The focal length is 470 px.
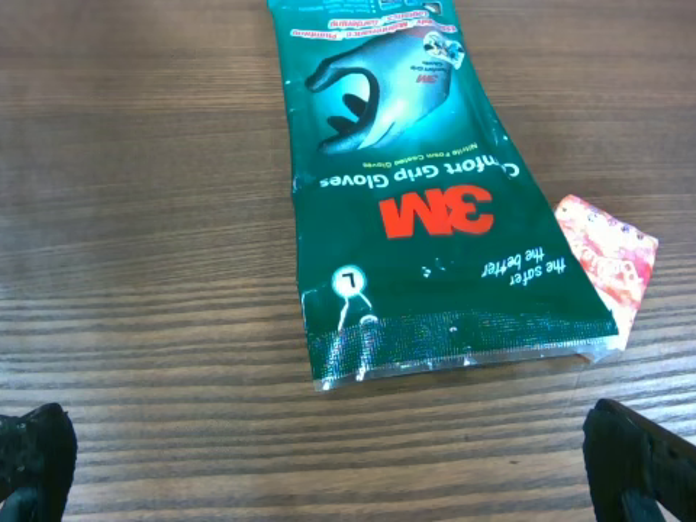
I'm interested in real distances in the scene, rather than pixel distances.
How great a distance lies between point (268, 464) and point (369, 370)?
0.06 m

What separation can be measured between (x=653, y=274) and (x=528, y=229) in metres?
0.10

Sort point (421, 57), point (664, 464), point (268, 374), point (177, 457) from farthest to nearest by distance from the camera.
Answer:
1. point (421, 57)
2. point (268, 374)
3. point (177, 457)
4. point (664, 464)

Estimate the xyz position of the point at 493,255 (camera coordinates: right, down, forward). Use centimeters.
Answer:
(7.0, -0.2, 22.8)

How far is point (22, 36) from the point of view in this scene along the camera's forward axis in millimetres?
299

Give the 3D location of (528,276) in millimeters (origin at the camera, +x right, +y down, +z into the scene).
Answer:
(86, 7, 226)

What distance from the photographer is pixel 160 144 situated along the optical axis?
10.70 inches

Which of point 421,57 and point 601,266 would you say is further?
point 421,57

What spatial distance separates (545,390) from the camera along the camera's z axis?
0.23 meters

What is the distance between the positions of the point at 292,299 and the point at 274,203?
59 millimetres

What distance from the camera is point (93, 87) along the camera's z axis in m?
0.29

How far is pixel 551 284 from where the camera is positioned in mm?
225

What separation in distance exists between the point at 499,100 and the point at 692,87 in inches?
6.61

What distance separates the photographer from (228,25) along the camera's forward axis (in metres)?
0.33

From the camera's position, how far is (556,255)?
23.3 cm

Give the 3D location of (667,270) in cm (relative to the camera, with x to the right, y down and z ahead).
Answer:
(18.8, 0.6, 27.7)

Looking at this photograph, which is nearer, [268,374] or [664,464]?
[664,464]

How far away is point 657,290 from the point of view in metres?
0.27

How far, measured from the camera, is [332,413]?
0.21 metres

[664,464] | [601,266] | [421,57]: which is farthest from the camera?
[421,57]

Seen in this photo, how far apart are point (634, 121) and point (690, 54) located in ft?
0.38

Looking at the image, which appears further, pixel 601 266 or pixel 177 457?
pixel 601 266

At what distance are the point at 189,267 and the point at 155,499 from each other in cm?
10.5
